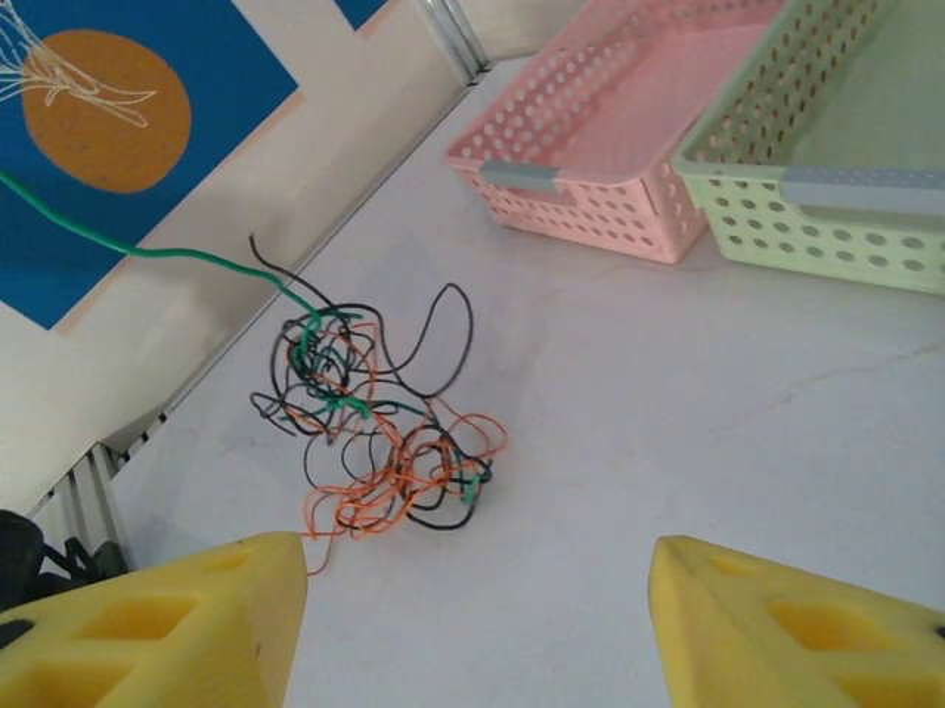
Prompt: Assuming camera axes x right, y up, z forward, what's the position vector of the grey handle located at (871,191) with respect to the gripper fingertips, in inches?
Response: (6.4, 4.0, 5.6)

